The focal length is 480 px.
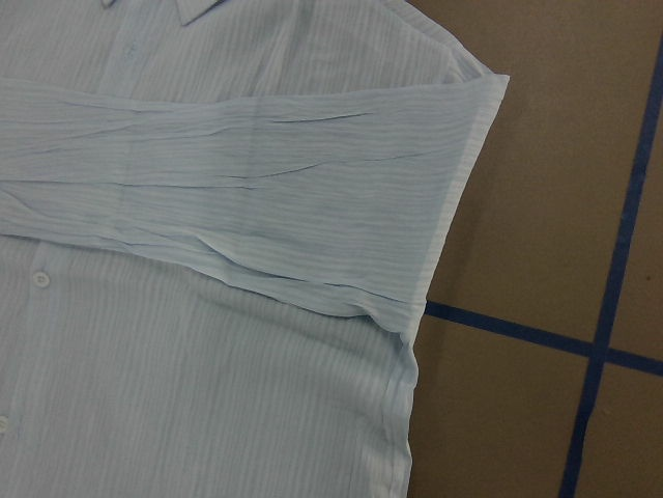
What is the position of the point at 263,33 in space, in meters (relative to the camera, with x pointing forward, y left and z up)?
(0.361, 0.052, 0.161)

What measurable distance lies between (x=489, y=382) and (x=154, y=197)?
0.889 feet

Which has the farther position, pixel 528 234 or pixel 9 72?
pixel 9 72

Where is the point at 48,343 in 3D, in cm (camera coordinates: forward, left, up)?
(34.9, 20.7, -7.0)

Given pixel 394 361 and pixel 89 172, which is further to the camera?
pixel 89 172

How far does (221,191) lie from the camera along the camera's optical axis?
0.351 m

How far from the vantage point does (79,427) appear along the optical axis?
0.341 m

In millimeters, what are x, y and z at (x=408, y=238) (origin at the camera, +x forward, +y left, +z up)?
(329, -52, 7)

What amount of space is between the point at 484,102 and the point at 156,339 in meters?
0.284

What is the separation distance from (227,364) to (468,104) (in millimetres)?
249

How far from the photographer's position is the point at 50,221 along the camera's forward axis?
1.155ft

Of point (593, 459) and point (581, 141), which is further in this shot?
point (581, 141)

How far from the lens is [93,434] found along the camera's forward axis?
0.340 meters

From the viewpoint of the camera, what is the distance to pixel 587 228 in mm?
331

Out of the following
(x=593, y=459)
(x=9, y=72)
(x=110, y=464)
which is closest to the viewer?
(x=593, y=459)

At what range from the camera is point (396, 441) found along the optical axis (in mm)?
322

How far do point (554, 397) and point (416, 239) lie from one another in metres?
0.141

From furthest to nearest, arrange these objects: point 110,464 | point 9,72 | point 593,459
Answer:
point 9,72, point 110,464, point 593,459

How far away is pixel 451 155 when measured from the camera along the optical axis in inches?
13.05

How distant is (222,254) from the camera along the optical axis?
343 mm

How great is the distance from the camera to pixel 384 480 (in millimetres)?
321

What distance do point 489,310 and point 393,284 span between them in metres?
0.070

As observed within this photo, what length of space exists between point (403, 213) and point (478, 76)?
114mm
